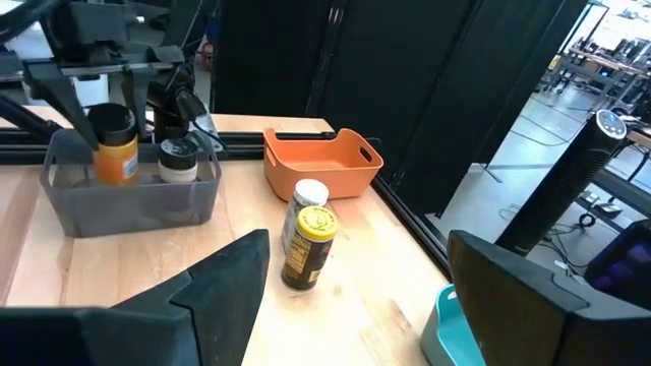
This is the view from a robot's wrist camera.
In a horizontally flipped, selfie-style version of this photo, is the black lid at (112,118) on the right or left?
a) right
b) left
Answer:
a) right
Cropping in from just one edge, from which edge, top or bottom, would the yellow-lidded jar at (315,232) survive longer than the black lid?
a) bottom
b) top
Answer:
b) top
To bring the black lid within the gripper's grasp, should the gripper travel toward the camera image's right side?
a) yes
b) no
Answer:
b) no
